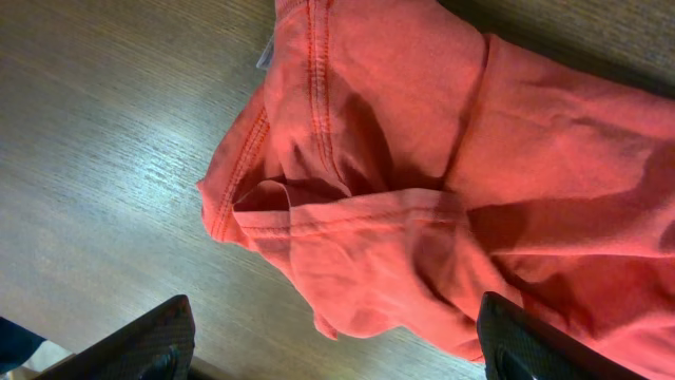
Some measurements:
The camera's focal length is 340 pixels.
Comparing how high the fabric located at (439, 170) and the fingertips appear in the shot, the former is higher.
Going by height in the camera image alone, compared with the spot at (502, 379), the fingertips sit higher.
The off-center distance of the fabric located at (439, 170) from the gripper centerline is 5 centimeters to the right.
